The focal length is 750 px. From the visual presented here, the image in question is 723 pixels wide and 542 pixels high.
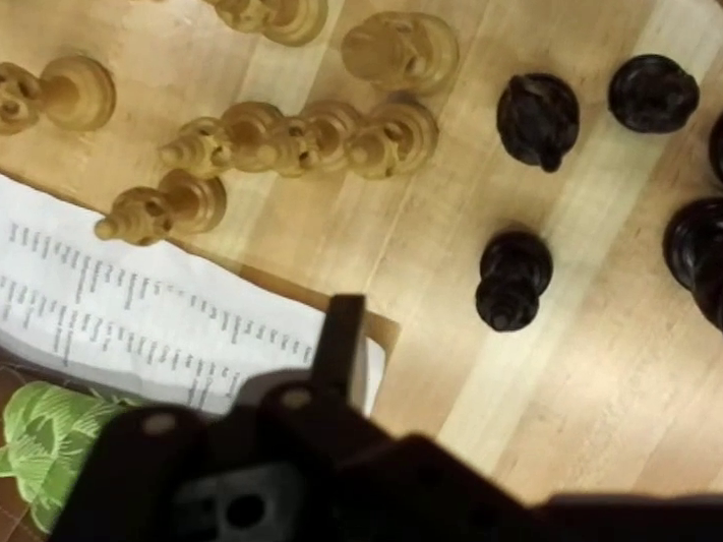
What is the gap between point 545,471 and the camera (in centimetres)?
30.6

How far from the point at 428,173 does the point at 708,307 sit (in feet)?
0.386

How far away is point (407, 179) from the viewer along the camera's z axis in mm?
290

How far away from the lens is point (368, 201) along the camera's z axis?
0.296m

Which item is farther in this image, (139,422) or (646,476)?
(646,476)

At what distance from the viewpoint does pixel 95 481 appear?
0.099m

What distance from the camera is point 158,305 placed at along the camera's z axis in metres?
0.331

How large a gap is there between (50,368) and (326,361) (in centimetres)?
26.4

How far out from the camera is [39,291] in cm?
34.5

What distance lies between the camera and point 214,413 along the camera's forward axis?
33.6 centimetres

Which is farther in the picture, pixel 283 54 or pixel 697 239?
pixel 283 54

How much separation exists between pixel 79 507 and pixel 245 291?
0.223 m

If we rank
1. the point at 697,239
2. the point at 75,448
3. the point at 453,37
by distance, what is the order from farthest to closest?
the point at 75,448, the point at 453,37, the point at 697,239

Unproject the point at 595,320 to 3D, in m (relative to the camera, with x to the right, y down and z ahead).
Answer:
(0.091, 0.020, 0.284)

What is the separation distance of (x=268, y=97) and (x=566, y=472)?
0.637ft

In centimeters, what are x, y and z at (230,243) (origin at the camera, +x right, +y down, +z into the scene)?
(-5.4, -1.2, 31.7)

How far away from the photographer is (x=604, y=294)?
281mm

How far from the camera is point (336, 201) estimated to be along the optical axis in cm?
30.0

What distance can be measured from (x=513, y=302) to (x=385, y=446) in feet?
0.474

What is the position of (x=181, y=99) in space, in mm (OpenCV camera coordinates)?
(-72, -70, 307)

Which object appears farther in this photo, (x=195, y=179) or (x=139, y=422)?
(x=195, y=179)

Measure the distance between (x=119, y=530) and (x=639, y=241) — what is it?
22.8cm

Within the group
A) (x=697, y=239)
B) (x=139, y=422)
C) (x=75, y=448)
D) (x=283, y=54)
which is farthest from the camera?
(x=75, y=448)
